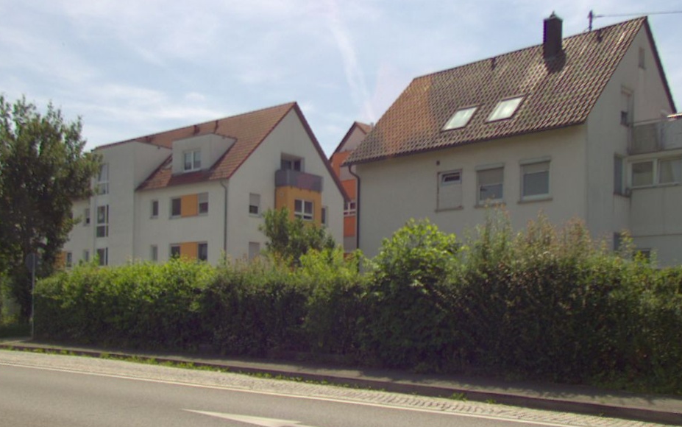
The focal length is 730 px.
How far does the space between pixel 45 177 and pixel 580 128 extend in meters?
20.2

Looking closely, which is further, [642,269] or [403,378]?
[403,378]

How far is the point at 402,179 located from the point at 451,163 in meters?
2.46

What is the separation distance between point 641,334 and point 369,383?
13.7 ft

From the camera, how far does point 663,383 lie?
1013cm

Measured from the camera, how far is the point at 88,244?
4894 centimetres

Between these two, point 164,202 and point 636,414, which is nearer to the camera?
point 636,414

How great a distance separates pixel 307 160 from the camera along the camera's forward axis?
1872 inches

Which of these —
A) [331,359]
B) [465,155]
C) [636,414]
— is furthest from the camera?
[465,155]

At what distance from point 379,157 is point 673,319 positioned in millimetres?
21995

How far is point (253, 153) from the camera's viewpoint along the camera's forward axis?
43467mm

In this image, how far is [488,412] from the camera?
31.1 feet

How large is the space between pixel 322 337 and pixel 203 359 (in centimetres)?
345

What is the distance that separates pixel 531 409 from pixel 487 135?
766 inches

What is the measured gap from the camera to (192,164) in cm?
4464

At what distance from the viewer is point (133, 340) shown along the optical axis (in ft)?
67.6

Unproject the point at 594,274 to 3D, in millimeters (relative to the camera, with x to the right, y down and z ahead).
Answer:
(3652, 873, 10911)

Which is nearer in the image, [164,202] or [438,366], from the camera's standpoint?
[438,366]

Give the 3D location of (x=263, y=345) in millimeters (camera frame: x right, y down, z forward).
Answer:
(-1783, 2948, 16627)

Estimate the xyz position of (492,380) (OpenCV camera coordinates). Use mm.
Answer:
(2383, 2562, 11583)

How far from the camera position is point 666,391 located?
9.92 metres

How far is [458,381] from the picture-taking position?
11.7 m

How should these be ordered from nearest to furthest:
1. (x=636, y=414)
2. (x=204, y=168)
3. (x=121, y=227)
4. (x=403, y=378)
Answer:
(x=636, y=414) → (x=403, y=378) → (x=204, y=168) → (x=121, y=227)
